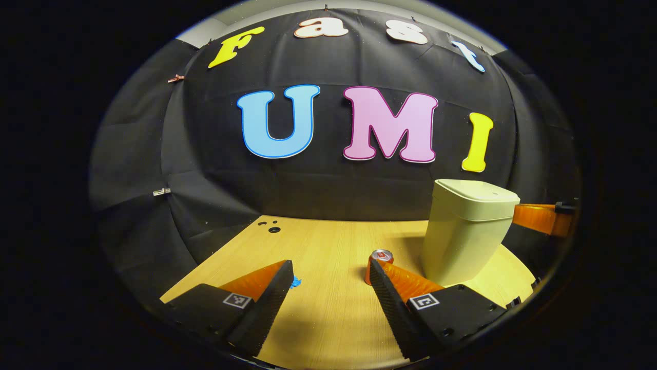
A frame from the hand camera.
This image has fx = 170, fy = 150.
<question>Is the spot at pixel (300, 235) nearer to the camera than the bin at pixel (464, 241), or the other way round?</question>
<answer>The bin at pixel (464, 241)</answer>
<question>Tell me how far into the scene the desk at pixel (328, 246) sits, measured from the camera.</question>
<answer>573 mm</answer>
<question>Of the two, the spot at pixel (442, 143) and the spot at pixel (378, 262), which one is farther back?</question>
<answer>The spot at pixel (442, 143)</answer>
<question>What distance is there between the desk at pixel (328, 246) and the bin at pixel (464, 241)?</question>
<answer>452 mm</answer>
<question>Tell me the distance from the viewpoint to the spot at pixel (417, 88).</question>
<answer>448 mm</answer>
<question>I need to know: is the spot at pixel (295, 233) over 290 mm from the camera? (Y/N)</question>
<answer>Y</answer>
